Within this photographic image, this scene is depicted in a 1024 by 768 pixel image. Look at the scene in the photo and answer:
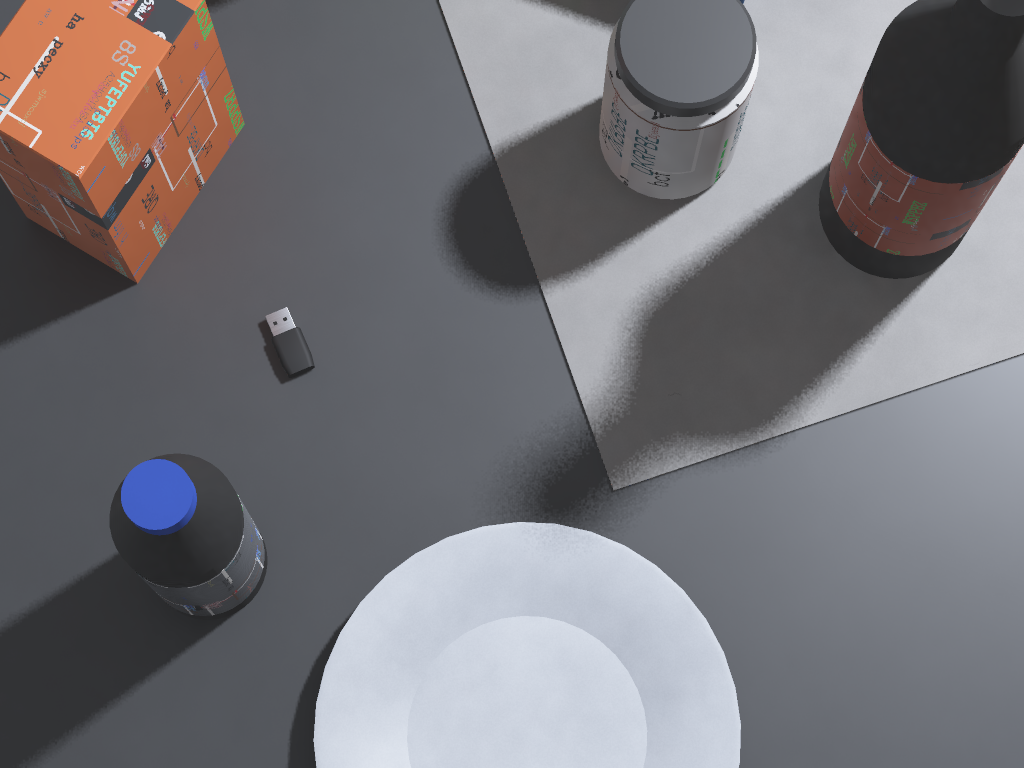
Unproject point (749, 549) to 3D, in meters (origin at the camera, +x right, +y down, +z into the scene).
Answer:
(0.116, 0.081, 1.141)

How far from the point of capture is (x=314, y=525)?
1.143m

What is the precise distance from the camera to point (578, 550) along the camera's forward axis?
1.123 meters

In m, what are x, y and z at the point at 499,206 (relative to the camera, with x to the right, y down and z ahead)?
(-0.006, -0.090, 1.182)

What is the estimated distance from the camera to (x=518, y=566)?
44.31 inches

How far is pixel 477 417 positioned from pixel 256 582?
0.449 ft

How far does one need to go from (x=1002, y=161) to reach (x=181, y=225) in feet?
1.363

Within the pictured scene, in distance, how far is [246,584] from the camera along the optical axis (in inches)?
43.21

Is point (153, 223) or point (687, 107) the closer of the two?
point (687, 107)

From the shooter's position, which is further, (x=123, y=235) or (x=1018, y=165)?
(x=1018, y=165)

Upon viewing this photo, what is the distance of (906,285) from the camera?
1170 mm

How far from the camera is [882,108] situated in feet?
3.278

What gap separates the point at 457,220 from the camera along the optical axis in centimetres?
118.0

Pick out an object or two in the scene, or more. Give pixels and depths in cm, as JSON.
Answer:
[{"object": "jar", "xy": [676, 93], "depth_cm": 105.5}, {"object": "bottle", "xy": [188, 536], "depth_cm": 99.2}]

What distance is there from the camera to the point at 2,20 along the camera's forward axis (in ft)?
3.955

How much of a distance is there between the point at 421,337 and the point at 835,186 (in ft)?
0.715

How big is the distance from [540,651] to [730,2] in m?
0.321

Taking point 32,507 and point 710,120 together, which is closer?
point 710,120
